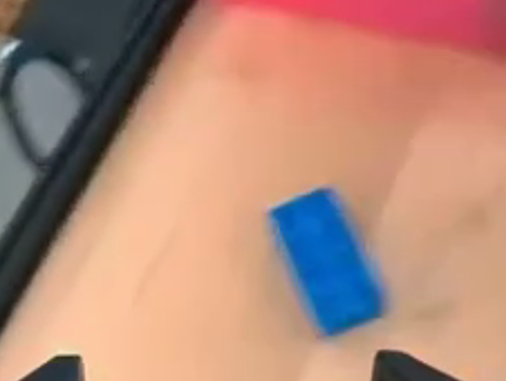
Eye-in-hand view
the blue block at (336, 279)_width (cm) = 3.1
the blue block at (336, 279) longest visible dimension (cm) = 6.4
